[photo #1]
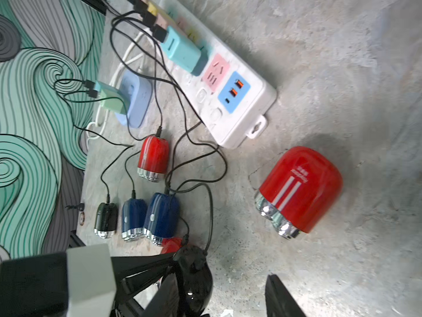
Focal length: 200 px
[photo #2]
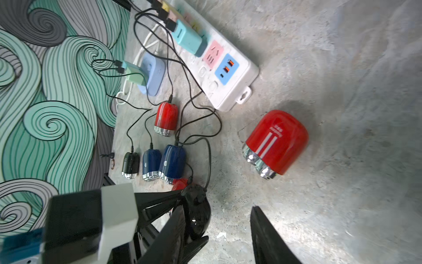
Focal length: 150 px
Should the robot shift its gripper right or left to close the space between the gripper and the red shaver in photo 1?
Right.
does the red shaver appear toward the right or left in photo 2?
Right.
